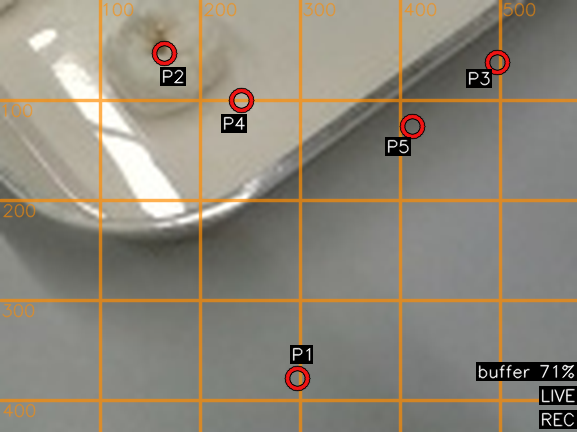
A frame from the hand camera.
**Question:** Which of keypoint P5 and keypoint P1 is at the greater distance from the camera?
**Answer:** Farther: keypoint P5

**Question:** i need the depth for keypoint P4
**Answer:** Around 17.4 cm.

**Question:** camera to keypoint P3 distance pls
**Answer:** I'd say 18.1 cm.

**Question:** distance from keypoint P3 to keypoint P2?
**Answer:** Straight line: 6.4 cm.

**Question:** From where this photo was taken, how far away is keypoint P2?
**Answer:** I'd say 16.8 cm.

